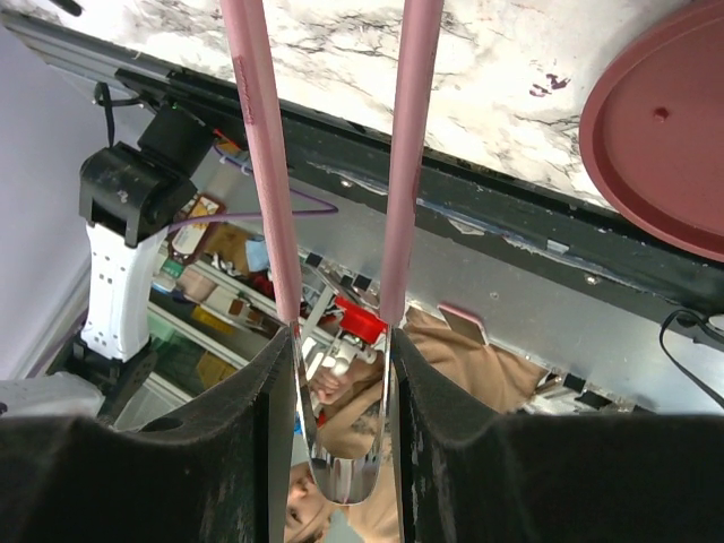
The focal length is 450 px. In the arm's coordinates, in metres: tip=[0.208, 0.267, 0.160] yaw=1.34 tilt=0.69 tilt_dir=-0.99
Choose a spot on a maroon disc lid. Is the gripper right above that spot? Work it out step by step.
Maroon disc lid: at (652, 119)
Going straight down, the gripper lands at: (527, 10)
Offset right in the picture ~ 0.068 m
Offset up in the picture ~ -0.017 m
Picture right, in the arm's axes = (cos(yaw), sin(yaw)) = (cos(1.34), sin(1.34)) = (0.229, 0.973)
Picture up, in the arm's axes = (-sin(yaw), cos(yaw)) = (-0.973, 0.229)
Move = offset right * picture right + offset up * picture up = 0.068 * (0.229, 0.973) + (-0.017) * (-0.973, 0.229) = (0.032, 0.062) m
New position = tip + move = (0.208, 0.267) + (0.032, 0.062) = (0.240, 0.329) m
Length of the move = sqrt(0.032**2 + 0.062**2) = 0.070 m
Lined up (within 0.02 m)? 0.070 >= 0.02, so no
